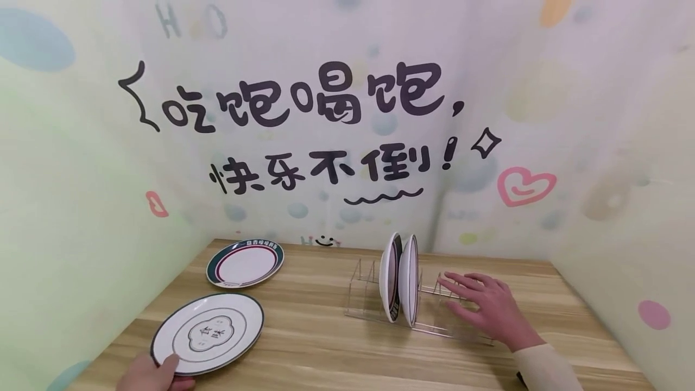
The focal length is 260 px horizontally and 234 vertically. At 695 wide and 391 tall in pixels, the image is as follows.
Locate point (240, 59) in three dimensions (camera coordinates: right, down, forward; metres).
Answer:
(-0.213, -0.297, 0.512)

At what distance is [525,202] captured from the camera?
2.084 feet

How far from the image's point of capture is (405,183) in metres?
0.631

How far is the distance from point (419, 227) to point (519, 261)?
0.980ft

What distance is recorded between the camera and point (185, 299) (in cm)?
58.9

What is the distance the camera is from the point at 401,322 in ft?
1.829

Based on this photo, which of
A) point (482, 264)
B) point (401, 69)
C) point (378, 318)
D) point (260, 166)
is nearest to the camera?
point (401, 69)

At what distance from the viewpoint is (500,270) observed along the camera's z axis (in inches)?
27.29

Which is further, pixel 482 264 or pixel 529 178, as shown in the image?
pixel 482 264

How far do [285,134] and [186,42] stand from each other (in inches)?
10.28

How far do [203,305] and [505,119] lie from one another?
79.5 cm

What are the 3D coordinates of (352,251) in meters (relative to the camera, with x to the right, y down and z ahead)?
(0.013, 0.183, 0.767)

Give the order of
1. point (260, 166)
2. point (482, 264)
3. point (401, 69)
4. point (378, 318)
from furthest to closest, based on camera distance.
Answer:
point (482, 264)
point (260, 166)
point (378, 318)
point (401, 69)

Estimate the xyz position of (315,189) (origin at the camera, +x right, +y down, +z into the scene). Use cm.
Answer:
(-8.7, -1.6, 68.5)

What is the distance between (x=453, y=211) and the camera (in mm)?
689

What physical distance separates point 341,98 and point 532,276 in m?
0.686

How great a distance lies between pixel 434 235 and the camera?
0.738m

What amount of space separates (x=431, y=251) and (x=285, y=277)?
0.427 m

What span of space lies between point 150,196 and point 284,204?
310 mm

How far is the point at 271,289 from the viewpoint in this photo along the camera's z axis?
0.626m

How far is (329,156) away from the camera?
2.026ft

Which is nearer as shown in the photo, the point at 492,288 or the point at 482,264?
the point at 492,288

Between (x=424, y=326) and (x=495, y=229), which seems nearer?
(x=424, y=326)
